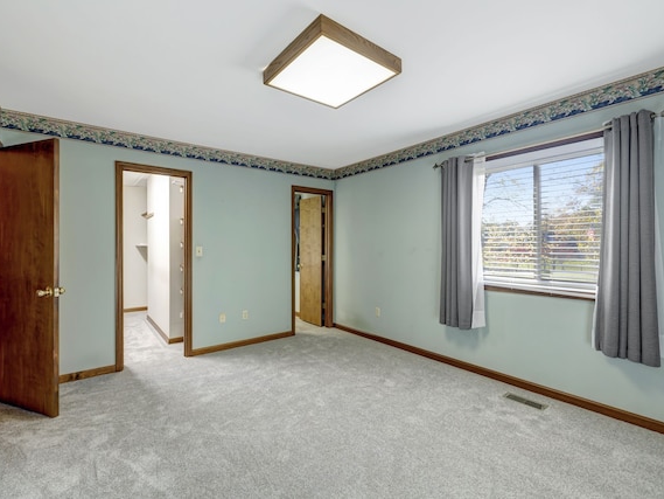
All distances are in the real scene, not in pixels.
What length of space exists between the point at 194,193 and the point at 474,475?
358cm

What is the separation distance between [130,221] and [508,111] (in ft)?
20.2

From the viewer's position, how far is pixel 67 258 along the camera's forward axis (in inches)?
122

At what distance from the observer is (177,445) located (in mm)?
2088

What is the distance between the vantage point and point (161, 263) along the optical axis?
4.76 m

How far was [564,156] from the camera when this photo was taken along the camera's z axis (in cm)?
283

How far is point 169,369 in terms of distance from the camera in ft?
11.1

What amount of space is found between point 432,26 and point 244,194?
296 cm

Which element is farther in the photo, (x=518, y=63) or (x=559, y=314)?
(x=559, y=314)

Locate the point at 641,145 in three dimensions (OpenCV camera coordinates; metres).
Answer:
(2.07, -0.70, 2.35)

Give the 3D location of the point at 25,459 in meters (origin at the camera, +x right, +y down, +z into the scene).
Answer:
(-1.80, 1.23, 1.92)

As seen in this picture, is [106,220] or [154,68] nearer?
[154,68]

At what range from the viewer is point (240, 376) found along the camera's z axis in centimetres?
322

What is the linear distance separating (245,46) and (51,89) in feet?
5.32

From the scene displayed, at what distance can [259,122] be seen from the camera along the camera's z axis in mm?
3100

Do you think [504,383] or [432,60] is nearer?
[432,60]

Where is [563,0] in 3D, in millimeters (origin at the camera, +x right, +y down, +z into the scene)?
(1091, -1178, 1651)

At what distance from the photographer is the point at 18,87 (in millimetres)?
2362

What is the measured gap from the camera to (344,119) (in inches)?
122

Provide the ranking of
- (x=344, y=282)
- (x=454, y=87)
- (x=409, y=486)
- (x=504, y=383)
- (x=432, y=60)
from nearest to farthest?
(x=409, y=486) → (x=432, y=60) → (x=454, y=87) → (x=504, y=383) → (x=344, y=282)

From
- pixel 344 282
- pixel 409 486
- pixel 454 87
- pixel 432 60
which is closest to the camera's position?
pixel 409 486

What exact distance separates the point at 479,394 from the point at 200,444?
222cm

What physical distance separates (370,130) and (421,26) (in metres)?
1.59
